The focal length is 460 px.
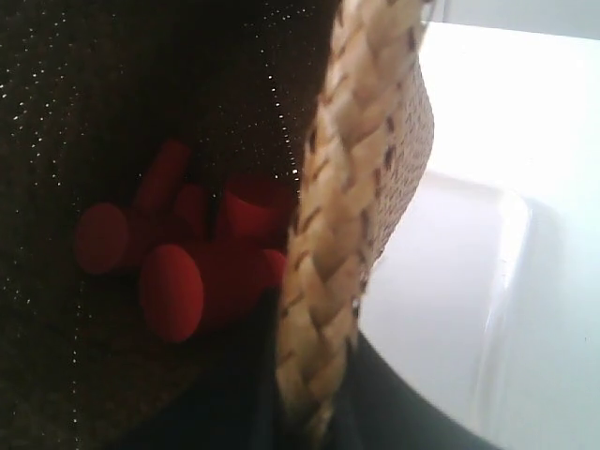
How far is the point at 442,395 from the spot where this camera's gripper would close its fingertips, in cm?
24.2

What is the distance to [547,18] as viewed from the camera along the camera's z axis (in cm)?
57.7

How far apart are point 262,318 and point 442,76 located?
49.1 cm

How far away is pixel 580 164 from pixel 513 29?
0.23 meters

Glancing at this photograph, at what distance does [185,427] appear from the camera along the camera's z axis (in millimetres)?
61

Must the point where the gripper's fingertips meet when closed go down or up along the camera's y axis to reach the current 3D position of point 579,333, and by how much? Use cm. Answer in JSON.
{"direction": "down", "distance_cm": 5.9}

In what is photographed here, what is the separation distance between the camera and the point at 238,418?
0.212 ft

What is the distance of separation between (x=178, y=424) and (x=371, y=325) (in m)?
0.31

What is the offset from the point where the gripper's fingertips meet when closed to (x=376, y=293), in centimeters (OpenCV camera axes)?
(6.3, 3.9, 25.0)

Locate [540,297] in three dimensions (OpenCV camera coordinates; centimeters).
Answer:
(18.3, 7.0, 35.4)

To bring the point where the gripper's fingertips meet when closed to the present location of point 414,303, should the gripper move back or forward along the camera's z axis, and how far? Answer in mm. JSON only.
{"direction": "forward", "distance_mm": 241}

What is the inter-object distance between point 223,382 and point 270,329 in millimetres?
19

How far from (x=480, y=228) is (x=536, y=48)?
0.27 meters

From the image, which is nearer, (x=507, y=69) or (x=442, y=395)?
(x=442, y=395)

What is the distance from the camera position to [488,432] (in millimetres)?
301

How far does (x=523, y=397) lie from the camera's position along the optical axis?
312 mm

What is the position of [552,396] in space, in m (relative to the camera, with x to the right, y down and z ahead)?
(0.169, 0.127, 0.310)

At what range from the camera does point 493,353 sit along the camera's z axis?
0.33m

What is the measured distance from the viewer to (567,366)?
321 mm

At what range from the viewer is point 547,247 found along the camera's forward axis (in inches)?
14.91

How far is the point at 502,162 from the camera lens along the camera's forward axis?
440 mm

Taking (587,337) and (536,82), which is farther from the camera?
(536,82)

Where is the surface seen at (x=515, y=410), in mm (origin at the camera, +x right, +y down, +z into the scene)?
(143, 135, 308)

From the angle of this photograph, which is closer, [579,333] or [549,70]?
[579,333]

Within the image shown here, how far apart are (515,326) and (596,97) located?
0.28 metres
